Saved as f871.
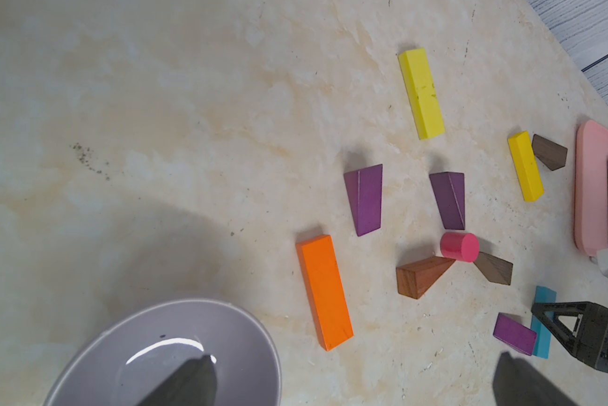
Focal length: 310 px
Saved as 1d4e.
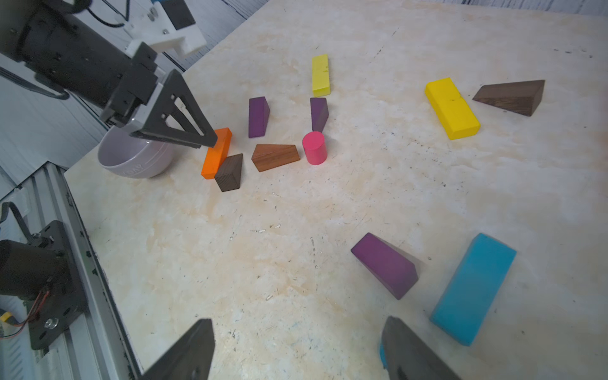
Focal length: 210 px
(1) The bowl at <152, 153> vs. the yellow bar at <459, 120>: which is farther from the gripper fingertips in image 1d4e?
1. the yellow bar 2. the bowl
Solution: 2
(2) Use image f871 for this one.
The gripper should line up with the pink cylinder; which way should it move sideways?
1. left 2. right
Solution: 2
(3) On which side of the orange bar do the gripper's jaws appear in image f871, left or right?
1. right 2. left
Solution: 1
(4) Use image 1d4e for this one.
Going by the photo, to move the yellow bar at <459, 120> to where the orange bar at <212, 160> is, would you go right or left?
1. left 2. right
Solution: 1
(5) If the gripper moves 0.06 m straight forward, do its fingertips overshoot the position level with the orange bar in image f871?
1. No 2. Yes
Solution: 1
